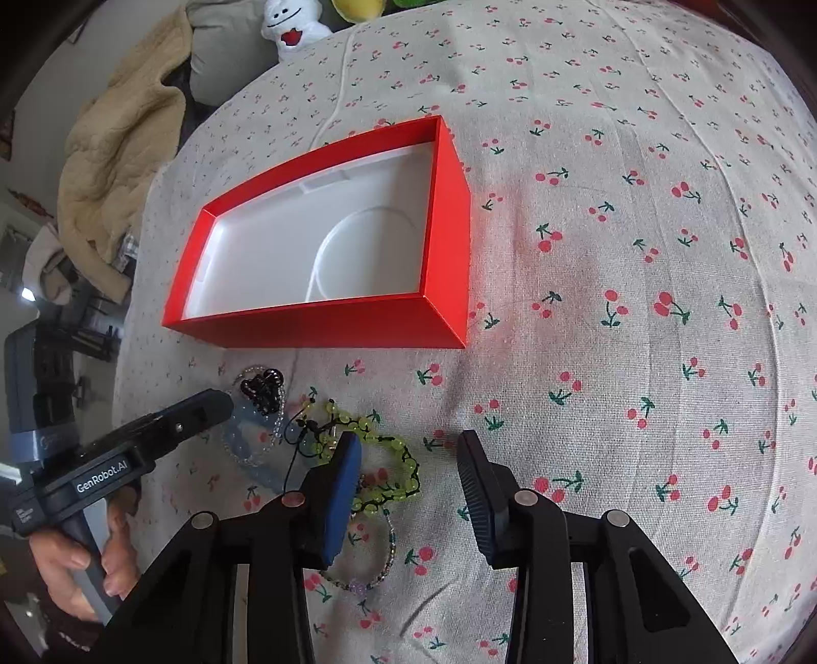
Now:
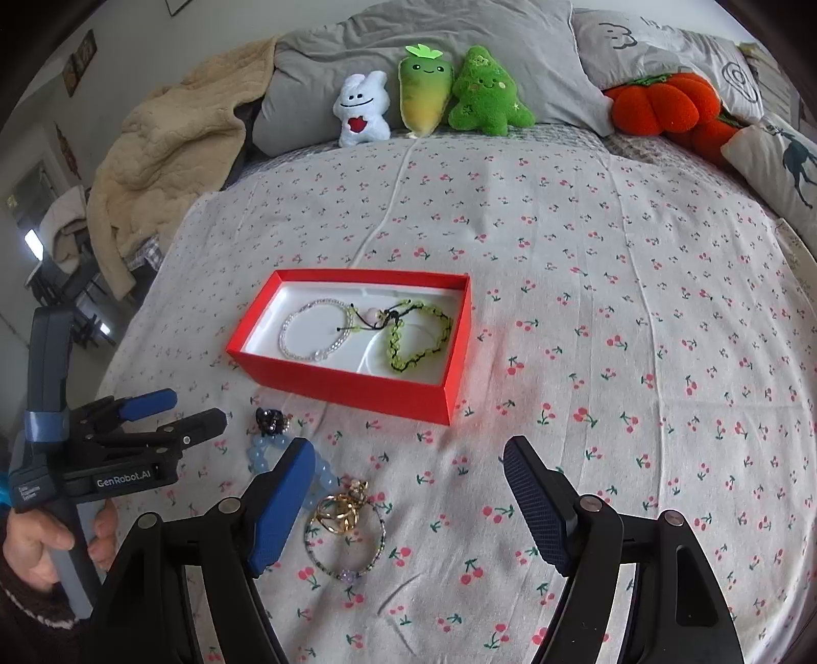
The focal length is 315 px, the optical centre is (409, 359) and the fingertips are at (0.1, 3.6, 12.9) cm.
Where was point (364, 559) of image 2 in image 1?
[373, 565]
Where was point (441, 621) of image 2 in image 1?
[485, 643]
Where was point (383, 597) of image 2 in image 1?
[403, 617]
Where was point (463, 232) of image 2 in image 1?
[434, 89]
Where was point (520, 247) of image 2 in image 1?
[514, 89]
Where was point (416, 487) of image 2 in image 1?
[426, 455]
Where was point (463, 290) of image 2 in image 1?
[435, 138]
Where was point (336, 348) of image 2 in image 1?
[282, 275]
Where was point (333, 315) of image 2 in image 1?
[273, 234]
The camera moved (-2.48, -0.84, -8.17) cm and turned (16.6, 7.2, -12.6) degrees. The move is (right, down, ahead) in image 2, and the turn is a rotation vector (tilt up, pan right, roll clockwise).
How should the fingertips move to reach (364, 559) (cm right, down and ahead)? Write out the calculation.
Match in image 1: (373, 565)
Lens distortion: large, but it mostly cancels out here
Corrected for the turn = (373, 565) rotated by (-16.6, -7.2, 12.6) degrees = (243, 719)
Parallax in y = 719 - 559 = 160 px
Pixels from centre = 719 - 359 = 360 px
Depth = (focal length * move down - pixels from centre * move ahead) / parallax = (315 * (-0.84) - 360 * (-8.17)) / 160 = (-264.6 - (-2941.2)) / 160 = 2676.6 / 160 = 16.7 cm
Right of the camera: about -2.9 cm
Down from the camera: about 12.5 cm
Offset = (right, down, depth) - fingertips = (-2.9, 12.5, 16.7) - (0.1, 3.6, 12.9) = (-3.0, 8.9, 3.8) cm
Would the fingertips close on that exact spot? no
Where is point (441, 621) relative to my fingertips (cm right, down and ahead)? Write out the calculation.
Match in image 1: (485, 643)
Lens distortion: too large to triangulate
Estimated depth: about 13.4 cm
Right of the camera: about 1.9 cm
Down from the camera: about 15.1 cm
Offset = (right, down, depth) - fingertips = (1.9, 15.1, 13.4) - (0.1, 3.6, 12.9) = (1.8, 11.5, 0.5) cm
Would the fingertips close on that exact spot? no
